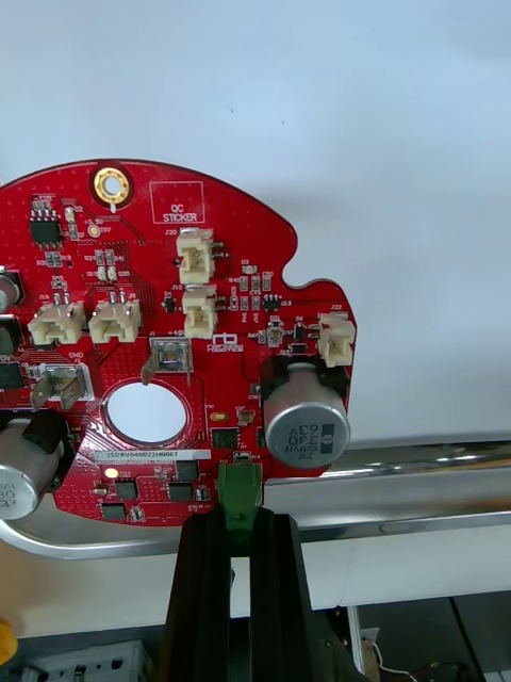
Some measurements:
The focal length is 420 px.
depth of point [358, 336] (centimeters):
17.8
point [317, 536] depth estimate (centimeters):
19.2
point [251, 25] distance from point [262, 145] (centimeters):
3.3
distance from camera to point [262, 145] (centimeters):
13.8
